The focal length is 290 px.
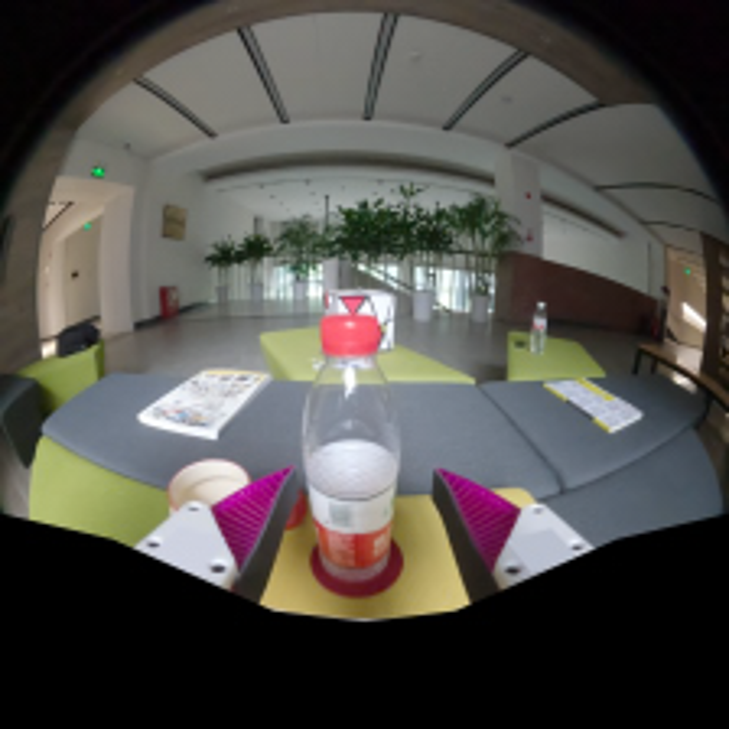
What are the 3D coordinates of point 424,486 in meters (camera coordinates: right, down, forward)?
(0.090, 0.185, 0.395)

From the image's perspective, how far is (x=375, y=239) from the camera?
349.4cm

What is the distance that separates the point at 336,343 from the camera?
143 millimetres

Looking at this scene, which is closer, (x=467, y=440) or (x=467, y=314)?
(x=467, y=440)

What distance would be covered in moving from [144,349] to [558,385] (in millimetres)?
3532

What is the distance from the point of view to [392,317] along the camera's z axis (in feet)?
3.30

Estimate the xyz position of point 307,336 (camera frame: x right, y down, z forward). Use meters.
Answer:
(-0.257, -0.120, 1.258)

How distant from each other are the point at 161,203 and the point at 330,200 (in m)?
4.51

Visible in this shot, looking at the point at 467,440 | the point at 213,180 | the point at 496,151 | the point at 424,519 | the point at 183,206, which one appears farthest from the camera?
the point at 213,180

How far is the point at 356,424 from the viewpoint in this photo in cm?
14.6

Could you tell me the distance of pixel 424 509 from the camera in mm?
300

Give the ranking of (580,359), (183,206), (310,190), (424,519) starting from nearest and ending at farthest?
1. (424,519)
2. (580,359)
3. (183,206)
4. (310,190)

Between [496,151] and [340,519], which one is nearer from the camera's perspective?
[340,519]

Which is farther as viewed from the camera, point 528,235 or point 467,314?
point 467,314

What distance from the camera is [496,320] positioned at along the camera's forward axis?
4.34m

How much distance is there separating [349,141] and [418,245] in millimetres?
2242

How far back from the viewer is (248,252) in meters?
5.36

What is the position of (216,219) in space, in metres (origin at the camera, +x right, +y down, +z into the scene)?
(-3.492, -3.382, 5.388)

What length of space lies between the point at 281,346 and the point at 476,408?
2.558ft

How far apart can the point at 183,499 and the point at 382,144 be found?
16.886 ft

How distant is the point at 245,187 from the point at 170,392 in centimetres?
694.6

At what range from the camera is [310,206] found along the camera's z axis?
22.757 ft

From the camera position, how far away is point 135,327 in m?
3.51
